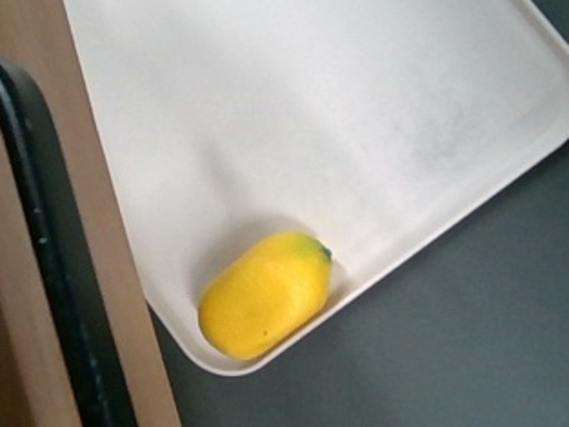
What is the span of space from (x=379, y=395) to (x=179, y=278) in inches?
5.29

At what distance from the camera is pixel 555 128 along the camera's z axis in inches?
14.31

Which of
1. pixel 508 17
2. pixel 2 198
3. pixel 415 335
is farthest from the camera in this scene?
pixel 415 335

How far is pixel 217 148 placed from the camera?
40.7 cm

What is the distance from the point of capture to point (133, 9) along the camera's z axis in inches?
16.22

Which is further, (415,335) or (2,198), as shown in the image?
(415,335)

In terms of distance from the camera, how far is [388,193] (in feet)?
1.27

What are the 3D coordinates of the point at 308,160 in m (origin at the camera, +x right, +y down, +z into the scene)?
(0.013, -0.030, 0.395)

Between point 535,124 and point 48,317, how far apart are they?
269 millimetres

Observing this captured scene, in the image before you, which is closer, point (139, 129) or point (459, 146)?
point (459, 146)

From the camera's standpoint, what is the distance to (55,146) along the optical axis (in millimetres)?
153

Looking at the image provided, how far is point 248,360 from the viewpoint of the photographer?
0.41 m

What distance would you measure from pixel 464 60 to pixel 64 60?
20.5cm

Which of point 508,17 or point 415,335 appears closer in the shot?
point 508,17

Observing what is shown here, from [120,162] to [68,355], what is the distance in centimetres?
28.9

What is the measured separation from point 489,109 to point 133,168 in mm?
206

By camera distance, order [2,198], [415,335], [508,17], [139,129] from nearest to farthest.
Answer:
[2,198], [508,17], [415,335], [139,129]

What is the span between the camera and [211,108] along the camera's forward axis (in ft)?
1.33

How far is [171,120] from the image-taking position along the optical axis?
16.21 inches

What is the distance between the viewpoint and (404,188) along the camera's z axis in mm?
385

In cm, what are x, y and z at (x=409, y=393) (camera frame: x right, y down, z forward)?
(7.0, 10.1, 39.4)

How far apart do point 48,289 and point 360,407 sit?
0.951 feet

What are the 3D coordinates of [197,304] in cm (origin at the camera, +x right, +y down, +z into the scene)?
(-4.8, 5.0, 38.4)
